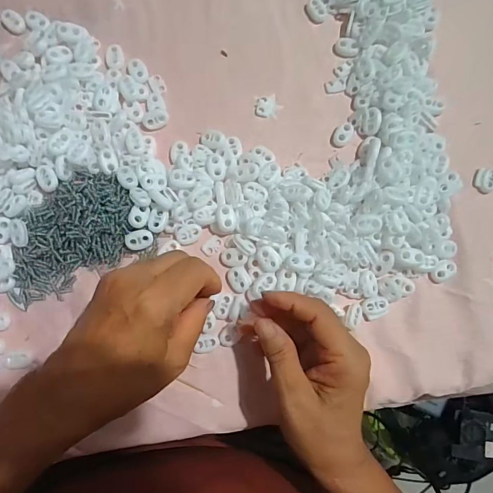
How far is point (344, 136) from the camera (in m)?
0.33
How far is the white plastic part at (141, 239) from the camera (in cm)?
31.5
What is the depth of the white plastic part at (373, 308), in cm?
31.9
